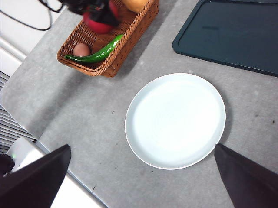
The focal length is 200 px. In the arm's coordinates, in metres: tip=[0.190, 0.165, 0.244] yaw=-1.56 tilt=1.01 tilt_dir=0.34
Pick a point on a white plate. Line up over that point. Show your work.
White plate: pixel (176, 119)
Where the gripper would land: (209, 195)
Offset right in the picture ≈ -0.036 m
Offset up in the picture ≈ 0.128 m
Picture right, in the arm's axes = (cos(yaw), sin(yaw)) = (cos(-1.56), sin(-1.56)) = (0.011, -1.000)
Picture up, in the arm's axes = (-sin(yaw), cos(yaw)) = (1.000, 0.011)
Move = offset right · picture right + offset up · picture up = -0.036 · (0.011, -1.000) + 0.128 · (1.000, 0.011) = (0.128, 0.037) m
Target = tip + move = (0.190, 0.165) + (0.128, 0.037) = (0.318, 0.202) m
Length of the move = √(0.128² + 0.037²) = 0.133 m
Lined up to begin with (within 0.02 m)? 0.133 ≥ 0.02, so no
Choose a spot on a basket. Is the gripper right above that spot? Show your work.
Basket: pixel (109, 65)
Where the gripper would land: (209, 195)
Offset right in the picture ≈ -0.155 m
Offset up in the picture ≈ 0.258 m
Picture right, in the arm's axes = (cos(yaw), sin(yaw)) = (cos(-1.56), sin(-1.56)) = (0.011, -1.000)
Picture up, in the arm's axes = (-sin(yaw), cos(yaw)) = (1.000, 0.011)
Move = offset right · picture right + offset up · picture up = -0.155 · (0.011, -1.000) + 0.258 · (1.000, 0.011) = (0.256, 0.158) m
Target = tip + move = (0.190, 0.165) + (0.256, 0.158) = (0.446, 0.323) m
Length of the move = √(0.256² + 0.158²) = 0.301 m
Lined up (within 0.02 m)? 0.301 ≥ 0.02, so no
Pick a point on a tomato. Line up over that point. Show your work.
Tomato: pixel (99, 27)
Where the gripper would land: (209, 195)
Offset right in the picture ≈ -0.184 m
Offset up in the picture ≈ 0.378 m
Picture right, in the arm's axes = (cos(yaw), sin(yaw)) = (cos(-1.56), sin(-1.56)) = (0.011, -1.000)
Picture up, in the arm's axes = (-sin(yaw), cos(yaw)) = (1.000, 0.011)
Move = offset right · picture right + offset up · picture up = -0.184 · (0.011, -1.000) + 0.378 · (1.000, 0.011) = (0.376, 0.188) m
Target = tip + move = (0.190, 0.165) + (0.376, 0.188) = (0.566, 0.353) m
Length of the move = √(0.376² + 0.188²) = 0.420 m
Lined up to begin with (within 0.02 m)? 0.420 ≥ 0.02, so no
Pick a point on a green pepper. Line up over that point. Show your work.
Green pepper: pixel (97, 53)
Where the gripper would land: (209, 195)
Offset right in the picture ≈ -0.208 m
Offset up in the picture ≈ 0.330 m
Picture right, in the arm's axes = (cos(yaw), sin(yaw)) = (cos(-1.56), sin(-1.56)) = (0.011, -1.000)
Picture up, in the arm's axes = (-sin(yaw), cos(yaw)) = (1.000, 0.011)
Move = offset right · picture right + offset up · picture up = -0.208 · (0.011, -1.000) + 0.330 · (1.000, 0.011) = (0.328, 0.212) m
Target = tip + move = (0.190, 0.165) + (0.328, 0.212) = (0.518, 0.377) m
Length of the move = √(0.328² + 0.212²) = 0.391 m
Lined up to begin with (within 0.02 m)? 0.391 ≥ 0.02, so no
